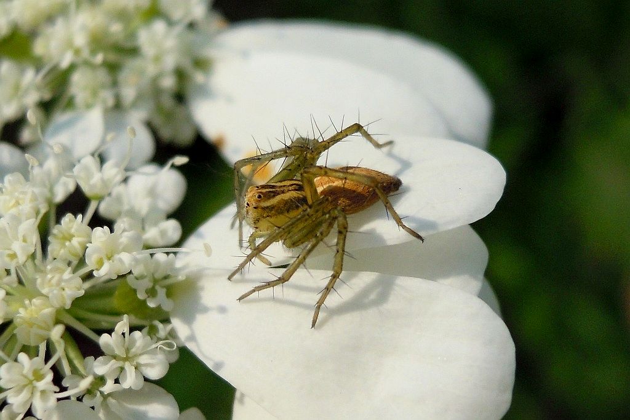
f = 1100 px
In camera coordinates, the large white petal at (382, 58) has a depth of 62 mm.
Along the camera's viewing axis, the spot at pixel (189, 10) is 62 mm out.
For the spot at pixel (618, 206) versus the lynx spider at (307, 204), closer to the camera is the lynx spider at (307, 204).
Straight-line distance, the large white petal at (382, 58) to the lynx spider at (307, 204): 17 mm.
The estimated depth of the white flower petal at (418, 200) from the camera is 47 mm.
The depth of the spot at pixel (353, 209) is 47 mm.
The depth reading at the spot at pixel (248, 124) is 60 mm.
